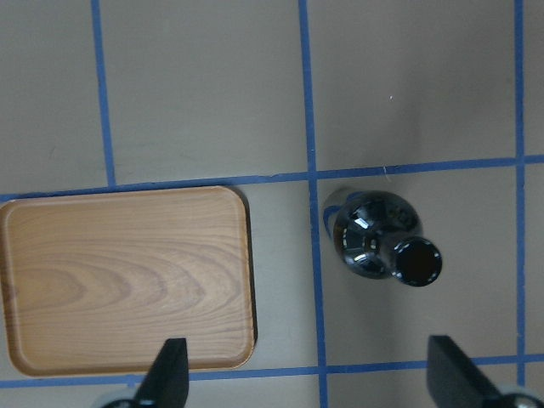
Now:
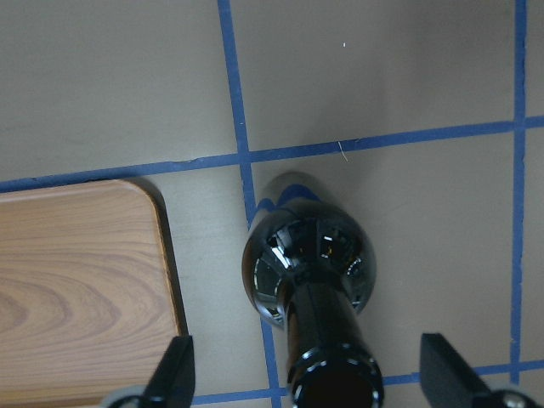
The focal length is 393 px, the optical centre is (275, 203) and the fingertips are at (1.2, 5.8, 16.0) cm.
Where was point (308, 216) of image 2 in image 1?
[377, 198]
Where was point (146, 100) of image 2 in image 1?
[244, 130]
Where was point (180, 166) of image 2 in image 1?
[264, 179]
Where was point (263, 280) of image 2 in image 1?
[350, 241]
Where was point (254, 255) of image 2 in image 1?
[342, 226]
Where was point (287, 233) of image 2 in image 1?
[364, 209]
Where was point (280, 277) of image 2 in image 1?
[363, 235]
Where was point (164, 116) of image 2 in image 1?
[256, 142]
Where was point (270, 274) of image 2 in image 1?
[355, 235]
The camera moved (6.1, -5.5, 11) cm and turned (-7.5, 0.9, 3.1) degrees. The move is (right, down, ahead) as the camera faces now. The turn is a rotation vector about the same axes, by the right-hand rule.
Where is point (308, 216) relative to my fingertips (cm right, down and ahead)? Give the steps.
Same point in image 1: (377, 198)
Lens distortion: small
With the camera's turn undone = (377, 198) rotated by (7.5, -0.9, -3.1) degrees = (370, 141)
Shift in y = 141 - 216 = -75 px
Pixels from centre = 141 - 203 = -62 px
Depth = (focal length × move down - pixels from centre × move ahead) / shift = (393 × (-5.5) - (-62) × 11) / (-75) = (-2161.5 - (-682)) / (-75) = -1479.5 / (-75) = 19.7 cm
Right of the camera = (x - centre x) × depth / focal length = (308 - 275) × 19.7 / 393 = 1.7 cm
Down from the camera = (y - centre y) × depth / focal length = (216 - 203) × 19.7 / 393 = 0.7 cm
Offset = (right, down, depth) - fingertips = (1.7, 0.7, 19.7) - (1.2, 5.8, 16.0) = (0.5, -5.1, 3.7) cm
Between the fingers? no
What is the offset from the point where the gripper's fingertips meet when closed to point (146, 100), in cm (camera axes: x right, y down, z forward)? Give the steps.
Same point in image 1: (244, 130)
Lens distortion: small
With the camera's turn undone = (244, 130) rotated by (7.5, -0.9, -3.1) degrees = (231, 77)
Shift in x = 231 - 146 = 85 px
Pixels from centre = 231 - 275 = -44 px
Depth = (focal length × move right - pixels from centre × move ahead) / shift = (393 × 6.1 - (-44) × 11) / 85 = (2397.3 - (-484)) / 85 = 2881.3 / 85 = 33.9 cm
Right of the camera = (x - centre x) × depth / focal length = (146 - 275) × 33.9 / 393 = -11.1 cm
Down from the camera = (y - centre y) × depth / focal length = (100 - 203) × 33.9 / 393 = -8.9 cm
Offset = (right, down, depth) - fingertips = (-11.1, -8.9, 33.9) - (1.2, 5.8, 16.0) = (-12.3, -14.7, 17.9) cm
Between the fingers? no
